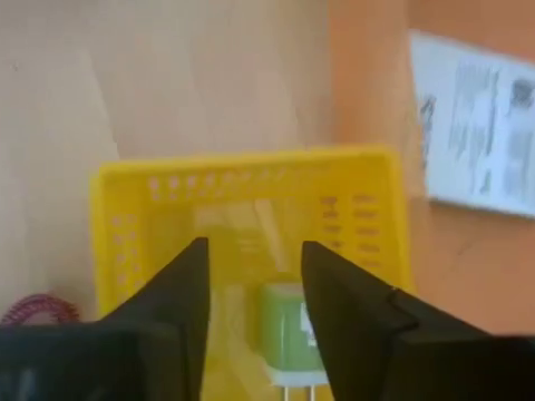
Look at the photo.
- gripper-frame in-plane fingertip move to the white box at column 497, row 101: right: 0.14 meters, then up: 0.04 meters
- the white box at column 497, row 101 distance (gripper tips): 0.18 meters
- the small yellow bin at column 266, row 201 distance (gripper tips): 0.08 meters
